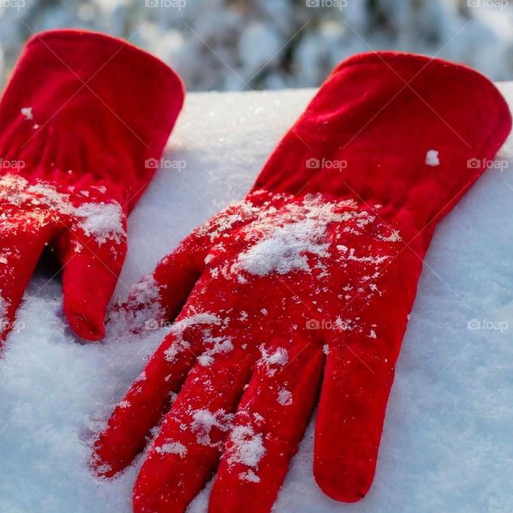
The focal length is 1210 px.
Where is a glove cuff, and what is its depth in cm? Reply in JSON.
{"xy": [394, 134], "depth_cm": 54.4}
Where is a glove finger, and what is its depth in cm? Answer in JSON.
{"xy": [266, 439], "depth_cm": 42.5}
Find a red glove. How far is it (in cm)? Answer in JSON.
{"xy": [300, 296], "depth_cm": 46.6}
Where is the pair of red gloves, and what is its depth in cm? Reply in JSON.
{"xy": [213, 295], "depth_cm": 47.3}
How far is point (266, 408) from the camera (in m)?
0.433
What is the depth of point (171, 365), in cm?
45.4
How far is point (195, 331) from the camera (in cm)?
46.2
